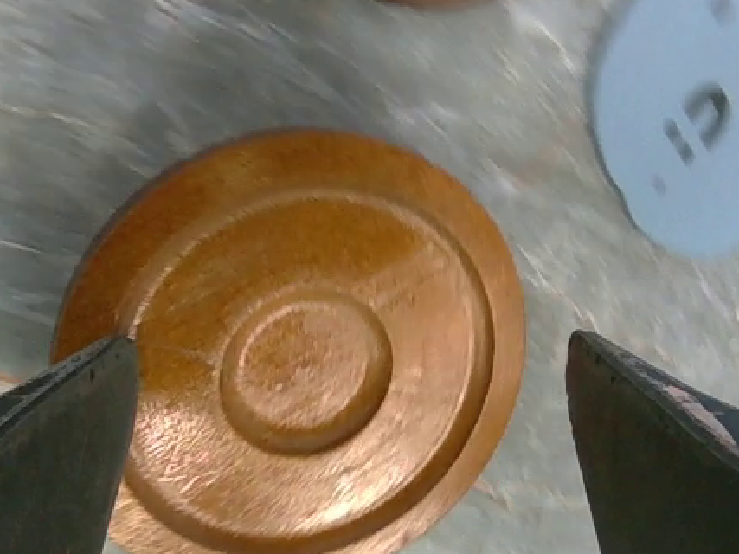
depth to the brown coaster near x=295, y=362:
6.4 inches
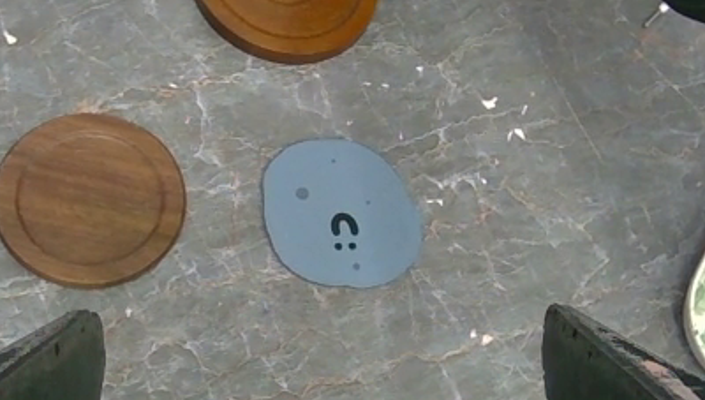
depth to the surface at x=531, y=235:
16.9 inches
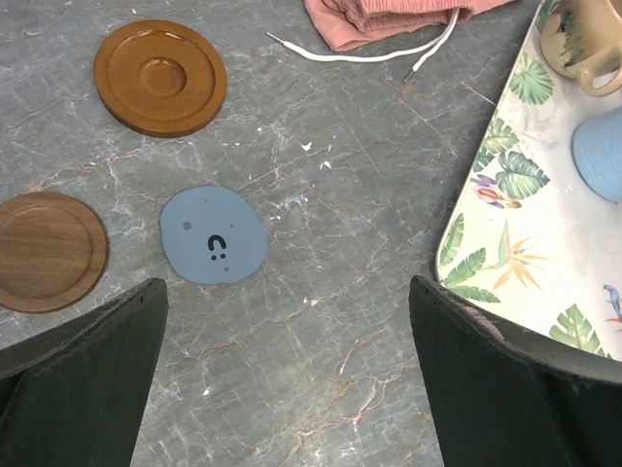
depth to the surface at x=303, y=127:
15.5 inches
